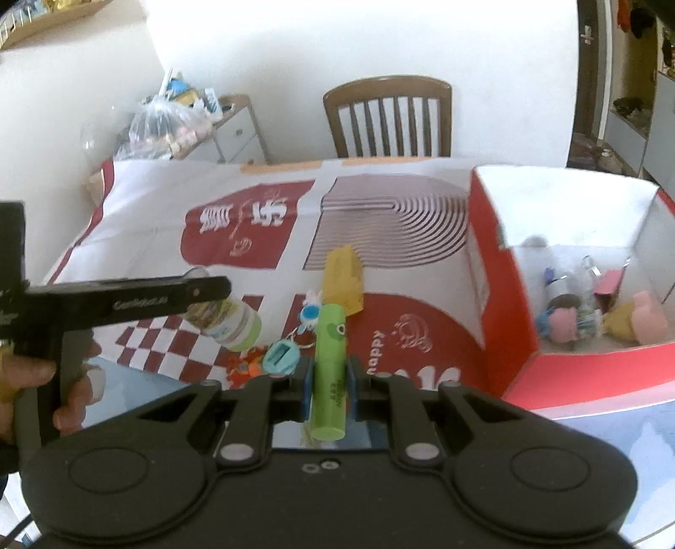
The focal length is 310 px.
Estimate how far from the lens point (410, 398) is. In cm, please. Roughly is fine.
8 centimeters, roughly.

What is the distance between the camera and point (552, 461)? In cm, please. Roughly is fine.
Roughly 4 centimeters.

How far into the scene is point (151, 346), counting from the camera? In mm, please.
345 millimeters, roughly.

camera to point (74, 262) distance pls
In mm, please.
Estimated at 566 millimeters.

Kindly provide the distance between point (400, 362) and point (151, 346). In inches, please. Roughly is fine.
Looks like 12 inches.

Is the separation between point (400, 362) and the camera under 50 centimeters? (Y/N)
Y.

